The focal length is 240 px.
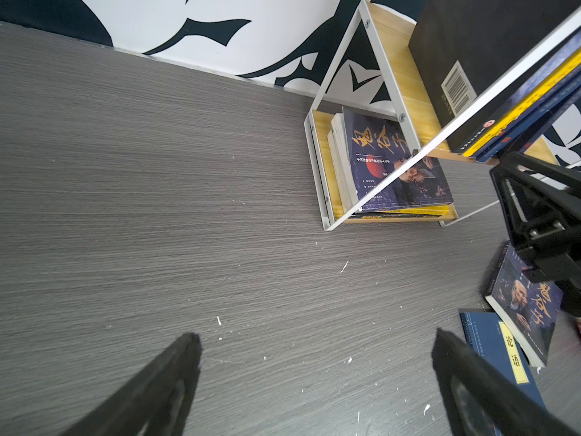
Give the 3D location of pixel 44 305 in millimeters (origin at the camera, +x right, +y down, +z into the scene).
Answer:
(-230, 76, 256)

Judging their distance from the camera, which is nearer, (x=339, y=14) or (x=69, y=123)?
(x=69, y=123)

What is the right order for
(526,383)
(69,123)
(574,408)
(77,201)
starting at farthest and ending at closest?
(574,408)
(526,383)
(69,123)
(77,201)

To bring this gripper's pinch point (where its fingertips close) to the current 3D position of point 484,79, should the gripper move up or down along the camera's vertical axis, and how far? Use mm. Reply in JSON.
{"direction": "up", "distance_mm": 153}

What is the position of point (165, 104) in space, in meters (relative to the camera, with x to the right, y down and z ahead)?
(-0.187, -0.162, 0.385)

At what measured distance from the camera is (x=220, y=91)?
429 millimetres

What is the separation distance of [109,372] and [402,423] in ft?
1.133

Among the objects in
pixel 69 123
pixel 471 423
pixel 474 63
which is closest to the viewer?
pixel 471 423

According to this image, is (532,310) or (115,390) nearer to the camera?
(115,390)

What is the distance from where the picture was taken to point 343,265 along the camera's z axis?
375mm

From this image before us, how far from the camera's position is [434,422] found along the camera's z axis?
33.0 centimetres

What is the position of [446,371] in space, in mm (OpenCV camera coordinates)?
(56, 51, 83)

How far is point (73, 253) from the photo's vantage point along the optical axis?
27.9 cm

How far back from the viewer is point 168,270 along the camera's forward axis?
0.299 meters

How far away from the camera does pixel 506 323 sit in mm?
431

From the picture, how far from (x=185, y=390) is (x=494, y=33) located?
0.282 m

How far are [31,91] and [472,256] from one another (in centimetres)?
75.5

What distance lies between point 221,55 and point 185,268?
35.1cm

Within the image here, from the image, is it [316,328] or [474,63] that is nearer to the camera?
[474,63]

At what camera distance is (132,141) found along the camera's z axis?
13.60 inches

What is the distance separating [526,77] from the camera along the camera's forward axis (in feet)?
0.499

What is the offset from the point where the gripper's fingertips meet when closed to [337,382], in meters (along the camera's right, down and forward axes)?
(0.051, 0.147, 0.214)

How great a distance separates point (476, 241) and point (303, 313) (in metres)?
0.441

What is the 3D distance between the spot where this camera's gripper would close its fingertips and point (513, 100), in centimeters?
21.9

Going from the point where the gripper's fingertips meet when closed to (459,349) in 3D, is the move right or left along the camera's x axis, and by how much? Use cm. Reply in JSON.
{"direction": "right", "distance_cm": 4.7}

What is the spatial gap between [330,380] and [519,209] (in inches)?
11.07

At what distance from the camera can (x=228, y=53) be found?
43.5cm
